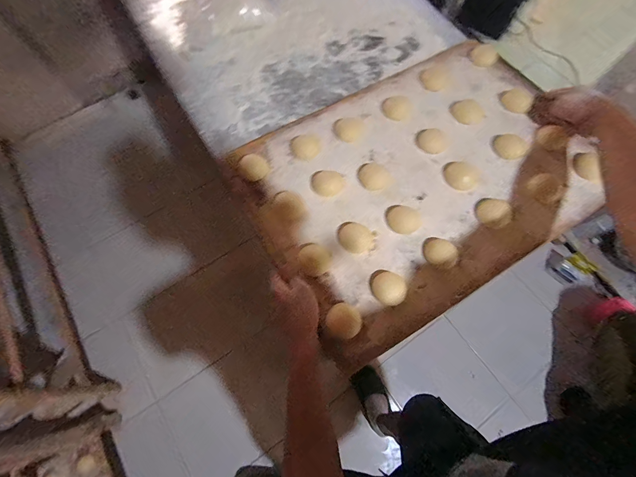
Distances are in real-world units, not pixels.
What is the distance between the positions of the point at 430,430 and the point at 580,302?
1132 mm

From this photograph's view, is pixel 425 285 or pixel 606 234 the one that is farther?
pixel 606 234

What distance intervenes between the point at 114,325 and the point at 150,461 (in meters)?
0.549

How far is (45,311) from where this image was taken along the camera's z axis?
3.989 feet

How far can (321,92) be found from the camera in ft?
2.189

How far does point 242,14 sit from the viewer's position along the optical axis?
700 millimetres

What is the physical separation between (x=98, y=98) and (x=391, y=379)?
2103mm

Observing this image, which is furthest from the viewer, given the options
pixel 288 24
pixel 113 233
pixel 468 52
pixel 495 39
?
pixel 495 39

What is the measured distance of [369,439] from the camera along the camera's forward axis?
1.160 m

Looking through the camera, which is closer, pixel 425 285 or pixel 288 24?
pixel 425 285

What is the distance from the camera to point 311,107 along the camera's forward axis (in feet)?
2.109

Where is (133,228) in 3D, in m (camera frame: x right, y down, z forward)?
(-0.931, -0.048, 1.568)

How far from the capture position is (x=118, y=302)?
1386 millimetres

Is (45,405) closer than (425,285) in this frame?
No

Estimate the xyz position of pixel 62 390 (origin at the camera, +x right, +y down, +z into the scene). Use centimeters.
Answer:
(-89.2, 53.1, 108.5)

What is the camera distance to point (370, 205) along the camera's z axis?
1.711 feet

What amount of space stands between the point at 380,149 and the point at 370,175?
6.4cm

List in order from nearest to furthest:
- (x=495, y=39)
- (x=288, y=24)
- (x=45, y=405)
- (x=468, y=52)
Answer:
(x=468, y=52) → (x=288, y=24) → (x=45, y=405) → (x=495, y=39)

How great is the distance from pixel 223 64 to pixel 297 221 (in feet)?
1.467

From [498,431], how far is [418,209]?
115.8 cm

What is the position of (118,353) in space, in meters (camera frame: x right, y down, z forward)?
(-0.832, 0.480, 1.295)

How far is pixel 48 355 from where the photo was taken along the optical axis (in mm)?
1112

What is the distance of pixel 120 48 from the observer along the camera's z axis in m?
1.664
